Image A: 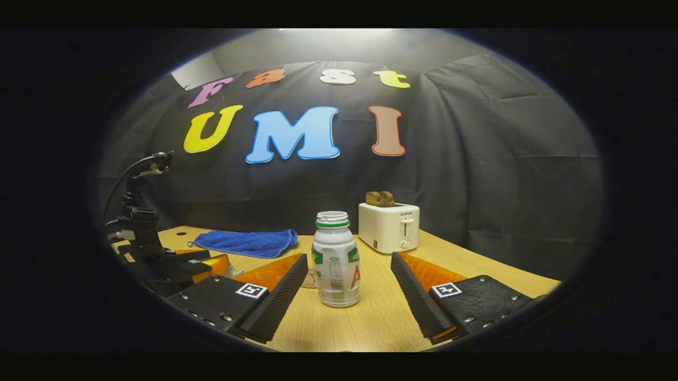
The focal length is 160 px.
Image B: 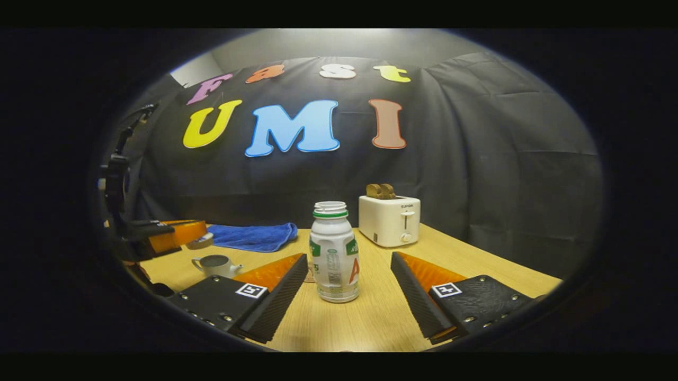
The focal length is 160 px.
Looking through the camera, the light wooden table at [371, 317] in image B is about 173 mm away.
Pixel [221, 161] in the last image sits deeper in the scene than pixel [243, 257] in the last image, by 147 mm.
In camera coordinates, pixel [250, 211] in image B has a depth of 572 mm.
